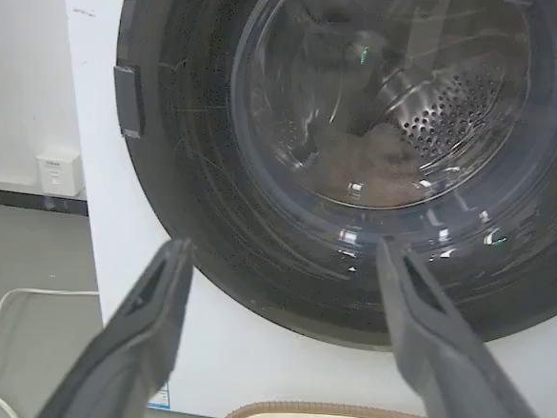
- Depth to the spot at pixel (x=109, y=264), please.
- Maybe 537 mm.
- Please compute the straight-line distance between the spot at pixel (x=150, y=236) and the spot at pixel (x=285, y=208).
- It comes to 151 mm.
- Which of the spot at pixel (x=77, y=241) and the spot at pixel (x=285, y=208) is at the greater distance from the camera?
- I think the spot at pixel (x=77, y=241).
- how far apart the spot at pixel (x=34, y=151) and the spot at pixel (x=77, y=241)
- Around 255 mm.
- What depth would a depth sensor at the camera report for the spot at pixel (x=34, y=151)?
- I'd say 1135 mm.
